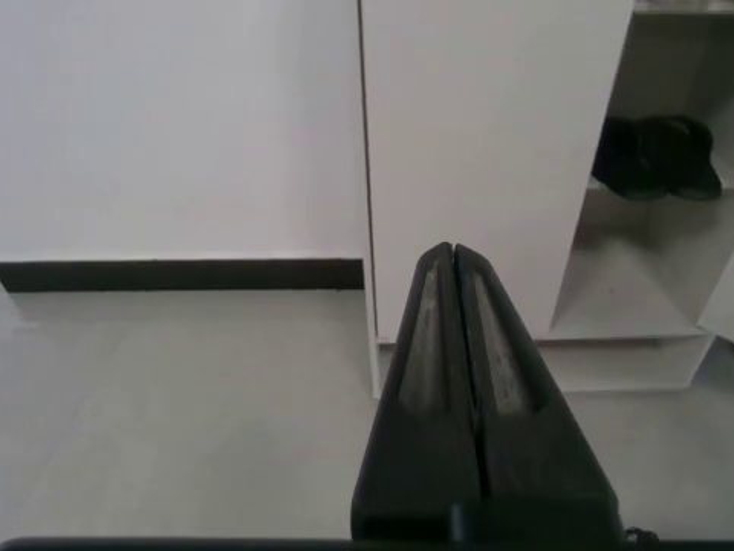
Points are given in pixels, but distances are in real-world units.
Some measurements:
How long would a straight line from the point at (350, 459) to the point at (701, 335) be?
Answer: That's roughly 20.9 inches.
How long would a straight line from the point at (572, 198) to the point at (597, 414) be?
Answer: That's roughly 14.7 inches.
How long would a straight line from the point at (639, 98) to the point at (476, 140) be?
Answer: That's roughly 16.6 inches.
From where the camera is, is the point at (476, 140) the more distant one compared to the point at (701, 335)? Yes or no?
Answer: no
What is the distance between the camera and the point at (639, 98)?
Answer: It's roughly 28.5 inches from the lens.
